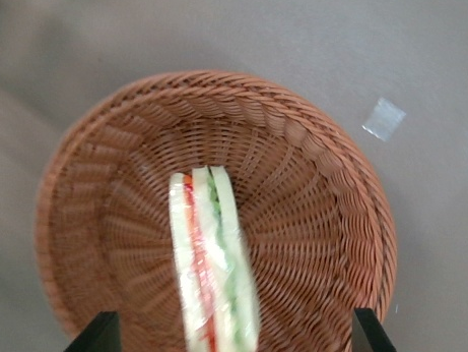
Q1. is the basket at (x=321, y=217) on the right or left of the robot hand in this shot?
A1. right

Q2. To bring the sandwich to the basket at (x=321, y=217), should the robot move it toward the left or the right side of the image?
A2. right

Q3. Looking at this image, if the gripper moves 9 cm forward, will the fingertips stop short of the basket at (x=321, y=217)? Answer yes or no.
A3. yes

